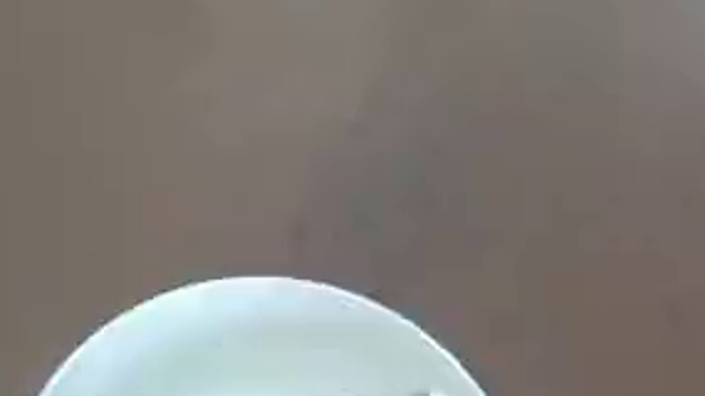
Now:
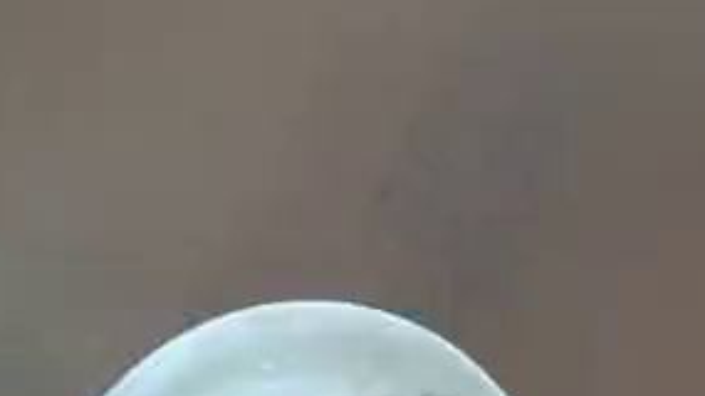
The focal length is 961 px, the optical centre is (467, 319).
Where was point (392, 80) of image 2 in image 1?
[293, 144]
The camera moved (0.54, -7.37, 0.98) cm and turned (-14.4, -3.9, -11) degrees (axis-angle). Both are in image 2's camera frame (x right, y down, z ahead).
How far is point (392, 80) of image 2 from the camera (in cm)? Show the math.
Match in image 1: (293, 144)
Lens distortion: small
Corrected for the turn = (293, 144) rotated by (14.4, 3.9, 11) degrees = (411, -146)
Parallax in y = -146 − 80 = -226 px
Pixels from centre = -146 − 319 = -465 px
Depth = (focal length × move down − pixels from centre × move ahead) / parallax = (961 × (-7.37) − (-465) × 0.98) / (-226) = (-7082.57 − (-455.7)) / (-226) = -6626.87 / (-226) = 29.3 cm
